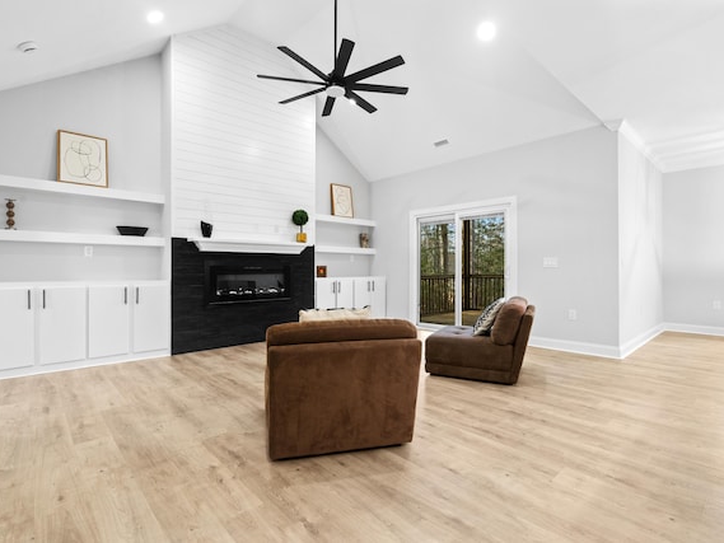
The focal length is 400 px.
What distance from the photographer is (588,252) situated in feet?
16.8

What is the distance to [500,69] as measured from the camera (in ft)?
16.1

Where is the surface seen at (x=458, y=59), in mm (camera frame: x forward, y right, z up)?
(4994, 1198, 2638)

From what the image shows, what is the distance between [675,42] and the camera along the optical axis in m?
3.77

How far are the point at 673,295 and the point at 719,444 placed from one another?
5378mm

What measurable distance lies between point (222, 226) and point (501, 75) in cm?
411

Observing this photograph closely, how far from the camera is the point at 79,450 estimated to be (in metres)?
2.41

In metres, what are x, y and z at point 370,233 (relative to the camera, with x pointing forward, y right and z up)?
(8.06, 0.17, 0.77)

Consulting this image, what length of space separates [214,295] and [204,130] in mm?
2214

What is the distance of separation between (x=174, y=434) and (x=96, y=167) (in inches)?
147

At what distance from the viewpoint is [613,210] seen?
4899 mm

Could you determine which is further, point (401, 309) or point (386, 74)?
point (401, 309)

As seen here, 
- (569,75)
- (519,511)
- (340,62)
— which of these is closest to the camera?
(519,511)

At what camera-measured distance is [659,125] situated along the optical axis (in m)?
5.08

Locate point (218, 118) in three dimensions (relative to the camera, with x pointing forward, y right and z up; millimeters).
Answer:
(5478, -1966, 2086)

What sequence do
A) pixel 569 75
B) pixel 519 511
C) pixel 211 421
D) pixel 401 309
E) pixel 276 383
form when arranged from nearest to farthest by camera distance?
pixel 519 511, pixel 276 383, pixel 211 421, pixel 569 75, pixel 401 309

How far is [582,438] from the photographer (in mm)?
2598

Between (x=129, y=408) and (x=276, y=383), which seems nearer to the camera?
(x=276, y=383)

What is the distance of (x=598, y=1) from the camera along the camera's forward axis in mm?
3567

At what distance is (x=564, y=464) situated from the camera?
2237mm

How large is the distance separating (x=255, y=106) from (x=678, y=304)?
7.58 m

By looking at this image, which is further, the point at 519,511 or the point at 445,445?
the point at 445,445

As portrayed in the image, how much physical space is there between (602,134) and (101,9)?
18.3 ft
